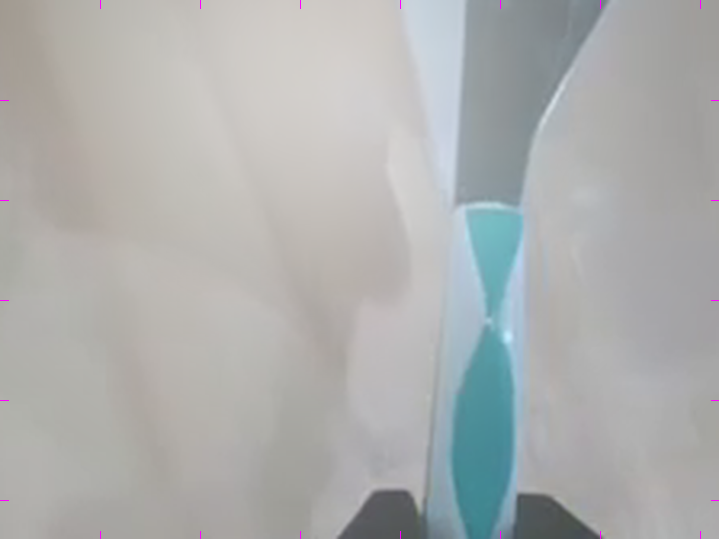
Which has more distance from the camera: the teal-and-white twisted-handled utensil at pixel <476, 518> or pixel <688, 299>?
pixel <688, 299>
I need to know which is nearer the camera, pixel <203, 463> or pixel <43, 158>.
pixel <43, 158>
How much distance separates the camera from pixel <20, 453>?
13.1 centimetres
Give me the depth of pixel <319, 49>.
11.6 centimetres
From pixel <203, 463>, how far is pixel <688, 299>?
6.9 centimetres
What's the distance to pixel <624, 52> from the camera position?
12.5 centimetres
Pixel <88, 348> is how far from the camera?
12.6 centimetres
